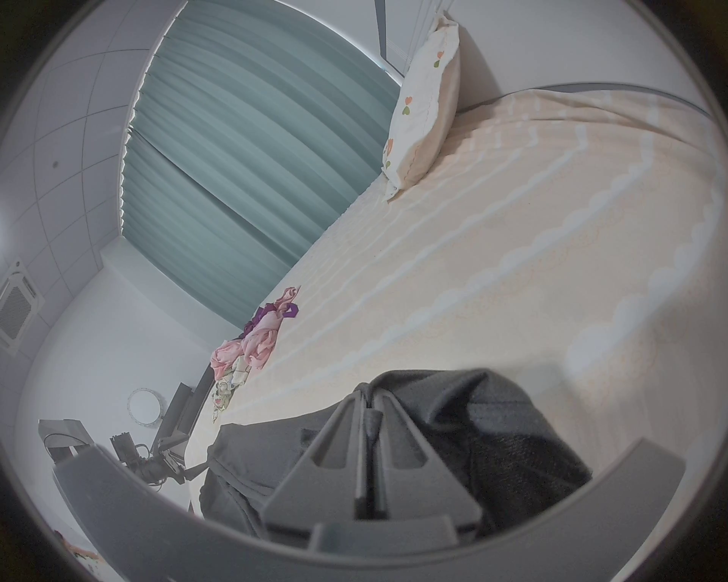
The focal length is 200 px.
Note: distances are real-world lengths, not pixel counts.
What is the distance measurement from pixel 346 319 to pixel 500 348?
0.610ft

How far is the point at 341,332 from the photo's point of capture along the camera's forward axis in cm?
24.2

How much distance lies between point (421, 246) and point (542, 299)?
147 mm

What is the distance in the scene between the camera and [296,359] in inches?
11.89

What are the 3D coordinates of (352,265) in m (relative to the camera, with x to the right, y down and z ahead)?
(-0.019, -0.048, 0.362)

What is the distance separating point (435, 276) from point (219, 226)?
2.048 meters

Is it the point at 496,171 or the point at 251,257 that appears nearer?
the point at 496,171

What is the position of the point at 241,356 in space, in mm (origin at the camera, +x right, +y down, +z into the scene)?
(-391, 210, 553)

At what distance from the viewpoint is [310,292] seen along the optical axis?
19.52 inches

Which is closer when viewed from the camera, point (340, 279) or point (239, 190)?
point (340, 279)

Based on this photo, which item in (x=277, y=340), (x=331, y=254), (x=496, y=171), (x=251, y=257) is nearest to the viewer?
(x=496, y=171)

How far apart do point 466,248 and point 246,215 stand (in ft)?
6.046

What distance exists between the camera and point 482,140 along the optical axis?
26.5cm

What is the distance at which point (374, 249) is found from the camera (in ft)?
1.063

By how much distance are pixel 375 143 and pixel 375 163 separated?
0.143 m

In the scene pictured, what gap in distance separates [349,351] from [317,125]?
4.840 feet

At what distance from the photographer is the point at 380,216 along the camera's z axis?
0.420m

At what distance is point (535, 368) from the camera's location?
0.072m

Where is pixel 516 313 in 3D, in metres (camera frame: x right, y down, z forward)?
(0.089, 0.013, 0.097)

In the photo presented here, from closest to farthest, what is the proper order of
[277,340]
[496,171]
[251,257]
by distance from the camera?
[496,171] → [277,340] → [251,257]

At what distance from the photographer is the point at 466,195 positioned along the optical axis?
0.707 ft

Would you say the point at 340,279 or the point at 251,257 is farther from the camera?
the point at 251,257

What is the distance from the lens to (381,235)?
339mm
